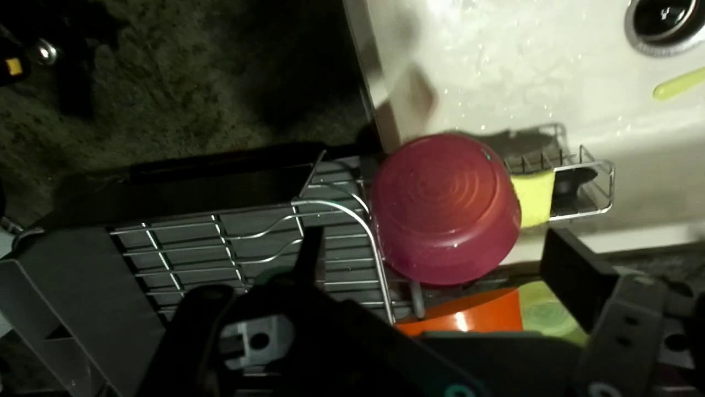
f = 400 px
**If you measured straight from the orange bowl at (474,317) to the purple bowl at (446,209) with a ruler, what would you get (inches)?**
Looks like 5.1 in.

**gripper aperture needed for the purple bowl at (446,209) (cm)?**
It's about 9.6 cm across.

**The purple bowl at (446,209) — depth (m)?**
About 0.270 m.

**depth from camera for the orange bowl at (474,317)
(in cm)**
Somewhere near 34.7 cm.

